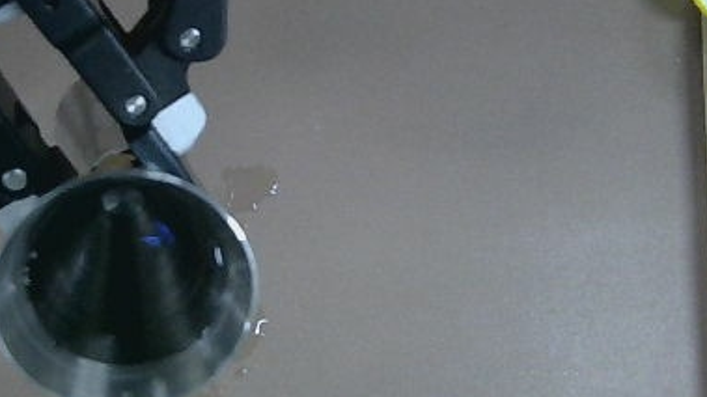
> how wide the jigger is?
about 4.5cm
